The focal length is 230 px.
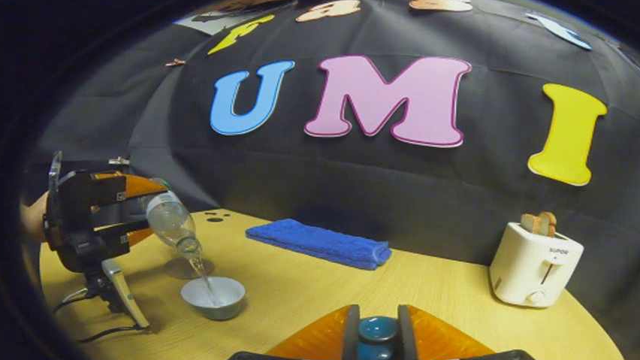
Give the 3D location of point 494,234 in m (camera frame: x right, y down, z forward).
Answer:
(0.391, 0.120, 0.390)

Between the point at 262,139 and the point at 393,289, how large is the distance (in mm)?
565

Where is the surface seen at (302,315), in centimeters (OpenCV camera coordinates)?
(-3.3, 18.8, 24.0)

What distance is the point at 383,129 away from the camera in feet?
1.600

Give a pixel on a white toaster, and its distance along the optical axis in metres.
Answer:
(534, 264), 0.208 metres

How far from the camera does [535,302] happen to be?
0.624 feet

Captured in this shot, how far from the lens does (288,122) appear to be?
23.74 inches

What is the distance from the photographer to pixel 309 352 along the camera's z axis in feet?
0.227

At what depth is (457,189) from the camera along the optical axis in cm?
42.7

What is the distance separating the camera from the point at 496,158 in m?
0.375

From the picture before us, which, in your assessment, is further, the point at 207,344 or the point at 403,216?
the point at 403,216

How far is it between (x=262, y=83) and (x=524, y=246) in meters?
0.798

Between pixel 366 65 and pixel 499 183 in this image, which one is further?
pixel 366 65

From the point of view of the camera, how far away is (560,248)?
0.182 m

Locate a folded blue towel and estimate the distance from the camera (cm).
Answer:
(320, 244), 47.9 cm

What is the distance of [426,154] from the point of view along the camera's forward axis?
0.451 metres

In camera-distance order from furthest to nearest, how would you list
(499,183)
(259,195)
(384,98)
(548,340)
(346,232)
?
(259,195) → (346,232) → (384,98) → (499,183) → (548,340)

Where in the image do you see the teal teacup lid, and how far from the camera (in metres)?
[376, 343], 0.084 metres

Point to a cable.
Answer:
(112, 331)

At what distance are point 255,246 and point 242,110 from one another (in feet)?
1.621

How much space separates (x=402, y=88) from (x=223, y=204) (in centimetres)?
71.7

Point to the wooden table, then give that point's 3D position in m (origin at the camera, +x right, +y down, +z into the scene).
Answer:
[346, 291], at (0.035, 0.191, 0.309)
